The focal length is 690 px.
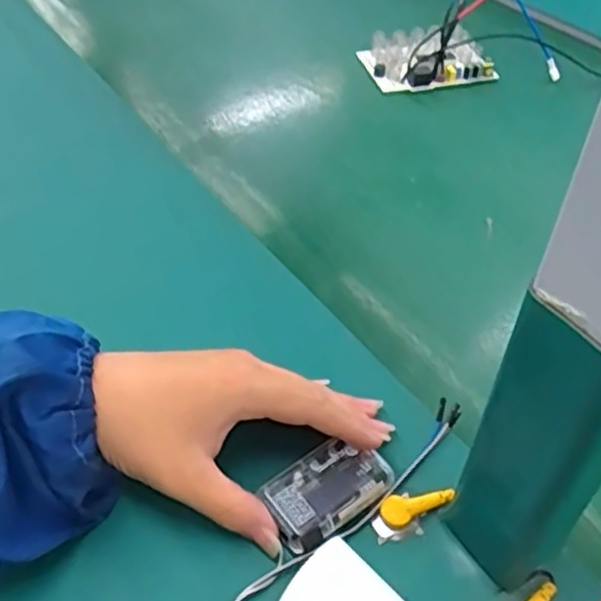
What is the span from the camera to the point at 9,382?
0.983ft

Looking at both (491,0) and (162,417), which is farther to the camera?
(491,0)

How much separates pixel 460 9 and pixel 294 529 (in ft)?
1.78

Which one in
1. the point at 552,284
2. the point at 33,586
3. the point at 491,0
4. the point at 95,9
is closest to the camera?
the point at 552,284

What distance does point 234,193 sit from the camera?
582mm

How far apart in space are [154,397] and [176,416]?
15 millimetres

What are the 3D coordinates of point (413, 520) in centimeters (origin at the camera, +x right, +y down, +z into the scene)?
(5.8, 11.4, 36.6)

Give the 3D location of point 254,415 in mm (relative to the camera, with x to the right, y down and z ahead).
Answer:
(-23, 58, 349)

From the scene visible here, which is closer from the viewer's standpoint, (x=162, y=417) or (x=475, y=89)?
(x=162, y=417)

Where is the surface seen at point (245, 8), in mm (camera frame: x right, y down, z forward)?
(-82, -440, 1018)

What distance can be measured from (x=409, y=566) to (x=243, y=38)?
2.922 ft

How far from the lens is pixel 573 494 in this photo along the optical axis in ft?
0.92

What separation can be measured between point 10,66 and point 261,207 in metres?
0.54

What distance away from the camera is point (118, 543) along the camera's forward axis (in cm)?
35.3

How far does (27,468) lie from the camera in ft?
1.07

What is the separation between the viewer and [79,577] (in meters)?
0.34

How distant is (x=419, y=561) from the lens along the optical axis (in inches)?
13.88

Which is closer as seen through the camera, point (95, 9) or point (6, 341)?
point (6, 341)

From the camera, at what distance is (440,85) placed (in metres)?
0.71

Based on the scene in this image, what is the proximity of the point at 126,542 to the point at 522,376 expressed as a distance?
214mm

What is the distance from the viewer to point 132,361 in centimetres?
35.9

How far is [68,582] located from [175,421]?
0.311 ft

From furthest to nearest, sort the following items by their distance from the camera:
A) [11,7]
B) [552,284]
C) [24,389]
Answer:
[11,7] → [24,389] → [552,284]
